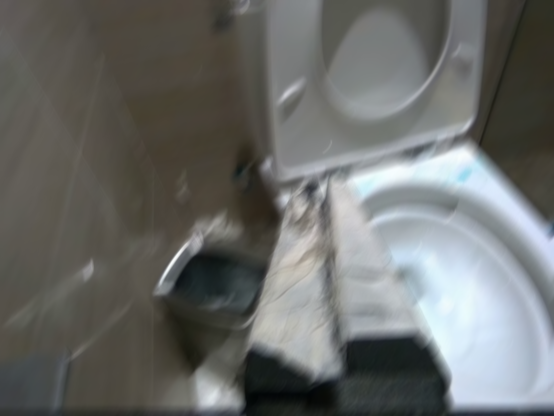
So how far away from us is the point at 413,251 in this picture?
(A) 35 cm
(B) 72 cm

(B) 72 cm

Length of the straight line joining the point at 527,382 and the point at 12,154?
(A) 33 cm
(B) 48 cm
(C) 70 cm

(C) 70 cm

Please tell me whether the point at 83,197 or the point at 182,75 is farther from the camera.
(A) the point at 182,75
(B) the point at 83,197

(A) the point at 182,75

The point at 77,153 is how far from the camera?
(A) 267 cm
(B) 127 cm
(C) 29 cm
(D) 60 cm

(D) 60 cm

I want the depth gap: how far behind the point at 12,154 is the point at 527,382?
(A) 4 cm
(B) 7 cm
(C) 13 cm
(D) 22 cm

(B) 7 cm

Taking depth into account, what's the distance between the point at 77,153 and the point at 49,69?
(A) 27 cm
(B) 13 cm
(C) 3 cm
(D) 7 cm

(B) 13 cm

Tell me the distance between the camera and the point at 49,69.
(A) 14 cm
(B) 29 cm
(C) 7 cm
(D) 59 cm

(D) 59 cm

